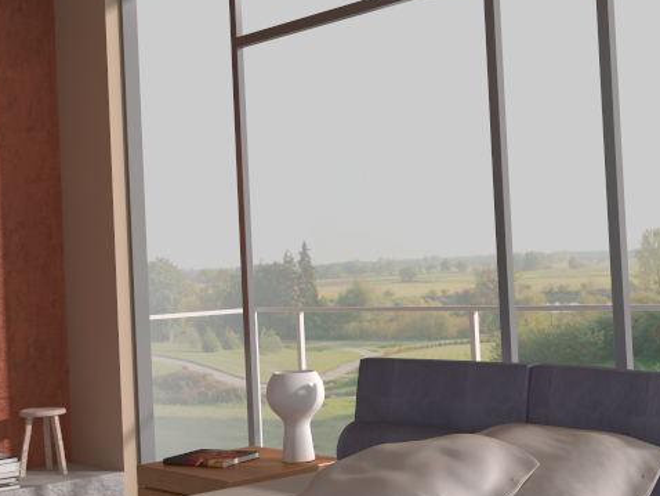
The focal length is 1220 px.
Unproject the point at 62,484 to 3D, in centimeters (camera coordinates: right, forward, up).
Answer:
(-136, 632, -120)

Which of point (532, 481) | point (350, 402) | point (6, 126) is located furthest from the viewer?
point (350, 402)

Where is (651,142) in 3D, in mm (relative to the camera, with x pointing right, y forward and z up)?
(6228, 23478, 2035)

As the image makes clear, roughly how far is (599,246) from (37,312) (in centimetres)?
1792

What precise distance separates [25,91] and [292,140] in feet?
54.8

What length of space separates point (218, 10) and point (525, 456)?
68.8 feet

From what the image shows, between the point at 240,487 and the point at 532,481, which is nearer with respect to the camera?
the point at 532,481

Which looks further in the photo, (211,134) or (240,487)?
(211,134)

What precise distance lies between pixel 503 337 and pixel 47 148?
3.42m

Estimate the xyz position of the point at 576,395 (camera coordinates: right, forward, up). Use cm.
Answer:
(76, 374, -45)

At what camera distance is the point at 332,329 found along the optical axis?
77.0 ft

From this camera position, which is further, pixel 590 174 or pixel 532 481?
pixel 590 174

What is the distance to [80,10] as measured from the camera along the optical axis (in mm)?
6791

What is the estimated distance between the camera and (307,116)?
927 inches

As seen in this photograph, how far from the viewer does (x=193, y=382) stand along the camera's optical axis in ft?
77.0

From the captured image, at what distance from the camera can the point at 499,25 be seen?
14.9ft

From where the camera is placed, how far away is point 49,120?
22.9 feet

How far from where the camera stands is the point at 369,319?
23464mm

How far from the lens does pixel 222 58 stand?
2356 cm

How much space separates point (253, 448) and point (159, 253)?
18642 millimetres

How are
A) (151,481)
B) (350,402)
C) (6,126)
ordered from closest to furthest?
(151,481) < (6,126) < (350,402)

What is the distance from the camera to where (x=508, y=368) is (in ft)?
13.0

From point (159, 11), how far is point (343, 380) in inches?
311
